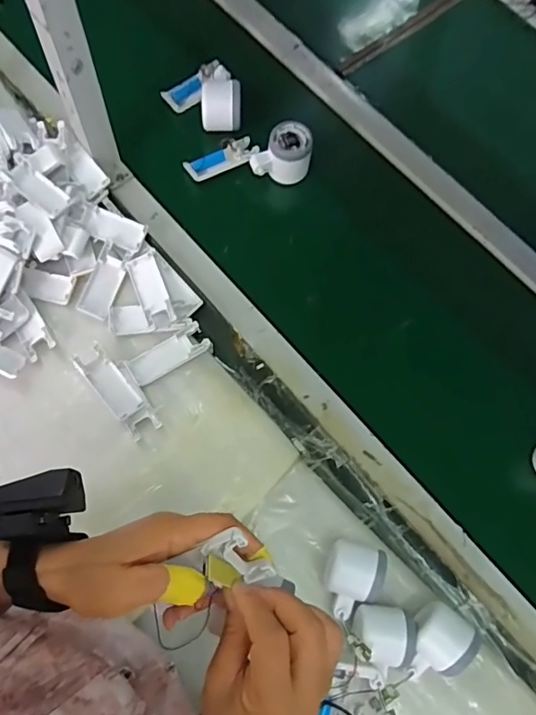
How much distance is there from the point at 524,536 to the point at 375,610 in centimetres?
27.3

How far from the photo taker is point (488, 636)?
50.6cm

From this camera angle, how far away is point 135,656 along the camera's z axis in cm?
38.2

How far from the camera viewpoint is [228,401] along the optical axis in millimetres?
601

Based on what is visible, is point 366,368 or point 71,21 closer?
point 71,21

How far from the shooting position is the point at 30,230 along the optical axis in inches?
25.18

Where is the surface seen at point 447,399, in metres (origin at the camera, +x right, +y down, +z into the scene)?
(0.289, 0.079, 0.822)

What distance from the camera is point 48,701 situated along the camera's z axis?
0.24 metres

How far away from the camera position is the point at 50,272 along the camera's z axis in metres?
0.66

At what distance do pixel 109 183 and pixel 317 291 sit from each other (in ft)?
1.15

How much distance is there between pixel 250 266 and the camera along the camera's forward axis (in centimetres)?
83.4

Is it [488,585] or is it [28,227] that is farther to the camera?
[28,227]

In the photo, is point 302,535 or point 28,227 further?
point 28,227

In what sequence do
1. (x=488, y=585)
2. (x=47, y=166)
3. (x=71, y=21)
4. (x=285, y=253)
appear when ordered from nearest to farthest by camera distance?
(x=488, y=585) → (x=71, y=21) → (x=47, y=166) → (x=285, y=253)

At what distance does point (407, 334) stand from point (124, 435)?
0.49m

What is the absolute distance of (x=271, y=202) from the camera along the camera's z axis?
788mm

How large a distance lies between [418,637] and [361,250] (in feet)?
1.83

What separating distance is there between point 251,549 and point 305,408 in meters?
0.33

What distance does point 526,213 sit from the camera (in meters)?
0.79

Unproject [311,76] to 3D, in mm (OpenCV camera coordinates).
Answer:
(59, -406, 854)

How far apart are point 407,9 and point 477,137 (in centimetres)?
33.5

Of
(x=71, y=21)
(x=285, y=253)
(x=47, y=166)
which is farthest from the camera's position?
(x=285, y=253)

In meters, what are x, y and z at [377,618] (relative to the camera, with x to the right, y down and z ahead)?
(0.114, 0.272, 0.473)
